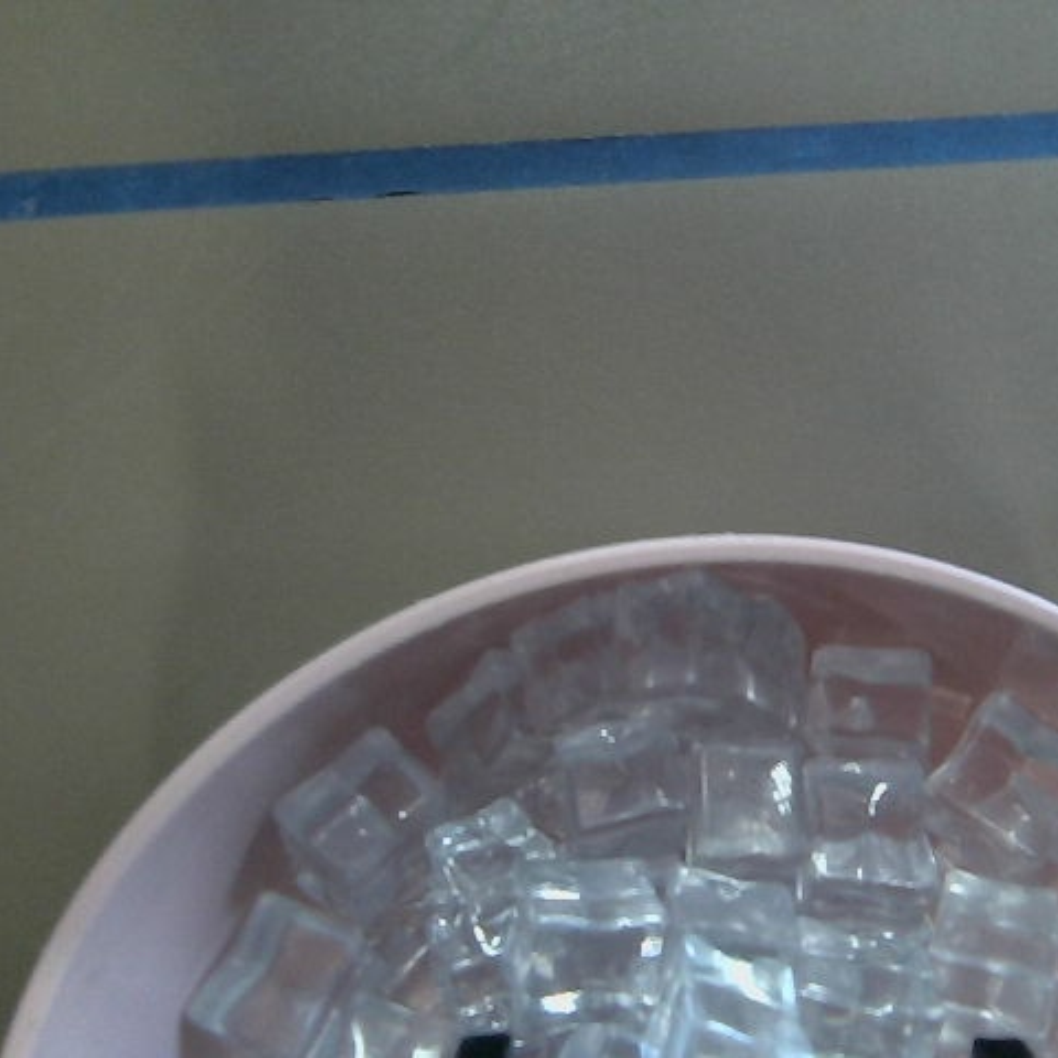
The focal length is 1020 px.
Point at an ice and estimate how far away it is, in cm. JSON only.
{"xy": [353, 825], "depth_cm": 18.4}
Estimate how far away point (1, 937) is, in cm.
22.9
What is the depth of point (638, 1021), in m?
0.171
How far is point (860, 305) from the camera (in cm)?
23.1
